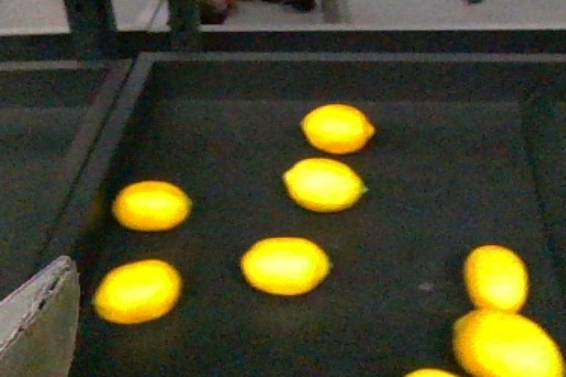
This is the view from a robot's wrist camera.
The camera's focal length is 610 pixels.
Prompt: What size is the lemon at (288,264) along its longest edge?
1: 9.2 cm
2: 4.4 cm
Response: 1

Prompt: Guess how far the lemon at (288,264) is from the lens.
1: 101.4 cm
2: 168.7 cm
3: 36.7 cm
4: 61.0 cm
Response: 4

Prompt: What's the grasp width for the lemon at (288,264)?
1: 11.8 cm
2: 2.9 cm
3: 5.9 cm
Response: 3

